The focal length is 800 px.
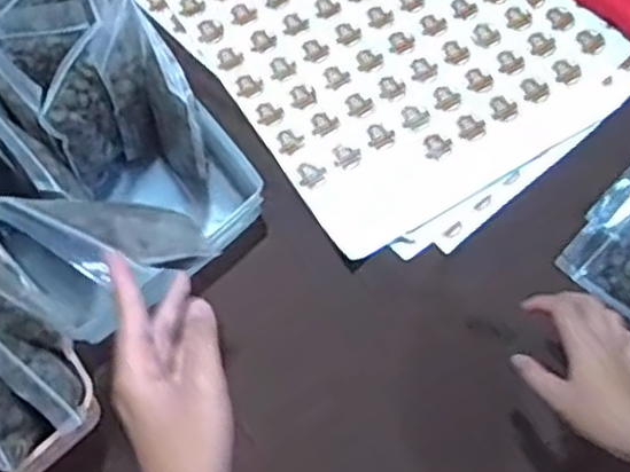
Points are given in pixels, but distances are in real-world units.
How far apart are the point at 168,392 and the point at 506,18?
57.0 cm

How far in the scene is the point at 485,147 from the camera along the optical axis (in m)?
0.75

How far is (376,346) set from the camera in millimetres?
684

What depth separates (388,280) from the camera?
71.3 centimetres

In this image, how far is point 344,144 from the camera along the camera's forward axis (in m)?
0.76

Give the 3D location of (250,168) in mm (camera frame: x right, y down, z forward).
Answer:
(-56, -59, 700)

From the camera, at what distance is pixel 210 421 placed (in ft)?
1.34

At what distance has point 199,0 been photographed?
0.83 m

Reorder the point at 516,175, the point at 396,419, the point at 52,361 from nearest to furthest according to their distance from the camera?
1. the point at 52,361
2. the point at 396,419
3. the point at 516,175

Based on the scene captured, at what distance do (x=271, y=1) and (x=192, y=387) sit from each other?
1.734 ft

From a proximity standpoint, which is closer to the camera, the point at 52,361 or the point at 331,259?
the point at 52,361

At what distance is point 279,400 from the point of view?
65.8 cm

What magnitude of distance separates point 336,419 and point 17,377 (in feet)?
0.83

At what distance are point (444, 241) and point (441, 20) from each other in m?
0.24

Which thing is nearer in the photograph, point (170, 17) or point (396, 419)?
point (396, 419)

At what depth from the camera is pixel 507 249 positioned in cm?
72.7

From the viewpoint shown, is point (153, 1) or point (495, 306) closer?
point (495, 306)

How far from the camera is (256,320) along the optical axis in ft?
2.18

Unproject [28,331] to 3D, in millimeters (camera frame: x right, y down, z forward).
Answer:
(-205, 68, 575)

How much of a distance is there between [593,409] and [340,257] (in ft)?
0.84

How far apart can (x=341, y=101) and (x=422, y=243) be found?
0.16 metres

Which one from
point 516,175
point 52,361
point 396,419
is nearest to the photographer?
point 52,361

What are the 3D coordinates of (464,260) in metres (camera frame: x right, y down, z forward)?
(0.135, 0.022, 0.726)
